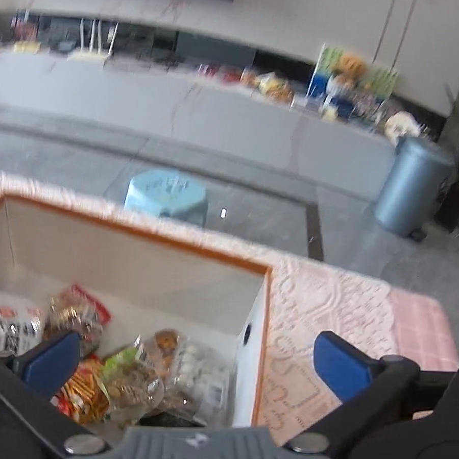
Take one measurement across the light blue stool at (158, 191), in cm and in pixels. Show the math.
Actual size ~ 23.7 cm
Edge pixels: (128, 185), (208, 203)
Size in pixels = sqrt((208 - 128)**2 + (203 - 185)**2) = 82 px
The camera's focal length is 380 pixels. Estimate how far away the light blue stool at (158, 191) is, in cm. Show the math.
Distance from the camera = focal length * actual size / size in pixels = 380 * 23.7 / 82 = 109.8 cm
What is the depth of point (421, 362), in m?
0.442
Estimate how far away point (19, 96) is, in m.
1.660
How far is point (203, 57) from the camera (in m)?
1.698
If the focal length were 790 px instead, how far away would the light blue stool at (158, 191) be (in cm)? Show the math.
Distance from the camera = focal length * actual size / size in pixels = 790 * 23.7 / 82 = 228.3 cm
